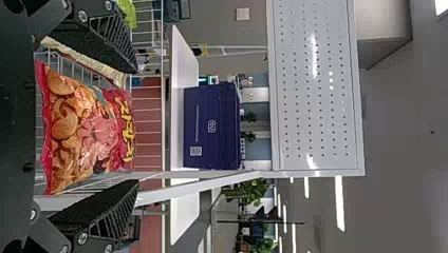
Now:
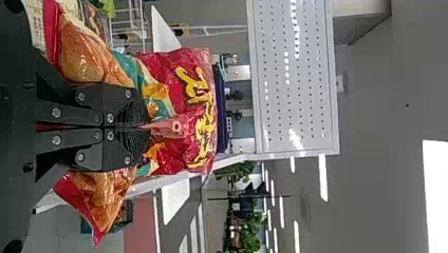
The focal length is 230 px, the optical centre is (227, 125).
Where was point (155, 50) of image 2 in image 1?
[173, 67]
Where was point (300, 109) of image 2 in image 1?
[321, 124]
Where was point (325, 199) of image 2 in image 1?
[342, 229]
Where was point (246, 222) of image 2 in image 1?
[256, 249]
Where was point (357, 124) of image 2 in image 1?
[377, 150]
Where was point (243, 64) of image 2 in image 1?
[259, 86]
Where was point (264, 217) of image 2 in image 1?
[275, 245]
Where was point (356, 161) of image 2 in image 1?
[376, 190]
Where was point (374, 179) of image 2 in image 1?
[397, 210]
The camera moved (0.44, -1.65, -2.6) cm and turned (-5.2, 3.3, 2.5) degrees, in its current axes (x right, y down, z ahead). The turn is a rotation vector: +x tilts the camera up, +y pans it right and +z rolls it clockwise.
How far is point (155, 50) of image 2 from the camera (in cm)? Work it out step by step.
Same point in image 1: (173, 67)
Lens distortion: small
With the camera's turn undone = (173, 67) rotated by (5.2, -3.3, -2.5) degrees = (154, 46)
Parallax in y = 46 − 50 = -4 px, too small to triangulate
Estimated depth ≈ 124.2 cm
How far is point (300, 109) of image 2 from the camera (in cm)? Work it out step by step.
Same point in image 1: (321, 124)
Lens distortion: small
With the camera's turn undone = (321, 124) rotated by (5.2, -3.3, -2.5) degrees = (306, 100)
Parallax in y = 100 − 109 = -9 px, too small to triangulate
Estimated depth ≈ 52.8 cm
